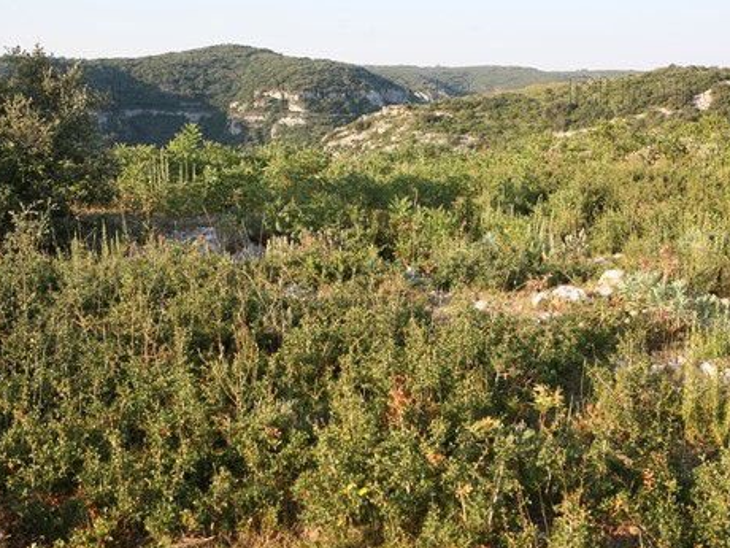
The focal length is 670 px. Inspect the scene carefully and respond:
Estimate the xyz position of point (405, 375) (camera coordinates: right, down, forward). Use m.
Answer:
(0.27, 0.67, 4.41)

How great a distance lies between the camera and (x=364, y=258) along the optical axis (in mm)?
6931

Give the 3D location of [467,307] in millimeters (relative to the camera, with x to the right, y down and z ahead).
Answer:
(806, 262, 5194)

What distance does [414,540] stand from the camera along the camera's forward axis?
331 centimetres

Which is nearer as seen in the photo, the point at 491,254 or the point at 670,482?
the point at 670,482

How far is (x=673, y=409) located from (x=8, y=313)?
4810mm

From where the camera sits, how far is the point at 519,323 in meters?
5.09

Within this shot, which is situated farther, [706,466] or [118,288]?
[118,288]

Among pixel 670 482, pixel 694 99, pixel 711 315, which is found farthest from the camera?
pixel 694 99

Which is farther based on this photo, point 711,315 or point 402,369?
point 711,315

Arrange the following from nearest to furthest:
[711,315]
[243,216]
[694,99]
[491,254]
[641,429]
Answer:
[641,429]
[711,315]
[491,254]
[243,216]
[694,99]

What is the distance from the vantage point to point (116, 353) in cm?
477

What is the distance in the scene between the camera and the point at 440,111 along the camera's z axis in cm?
7061

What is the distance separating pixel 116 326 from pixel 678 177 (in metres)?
8.05

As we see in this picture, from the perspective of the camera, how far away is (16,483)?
11.9 feet

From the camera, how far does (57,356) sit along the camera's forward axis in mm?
4605

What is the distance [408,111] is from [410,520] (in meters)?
70.6

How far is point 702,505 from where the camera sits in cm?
310

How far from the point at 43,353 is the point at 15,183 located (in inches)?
132

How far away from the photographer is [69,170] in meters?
7.42

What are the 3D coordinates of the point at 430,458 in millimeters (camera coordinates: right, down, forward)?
(347, 965, 3489)

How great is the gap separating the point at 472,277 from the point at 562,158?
589 cm

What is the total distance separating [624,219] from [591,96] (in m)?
64.2
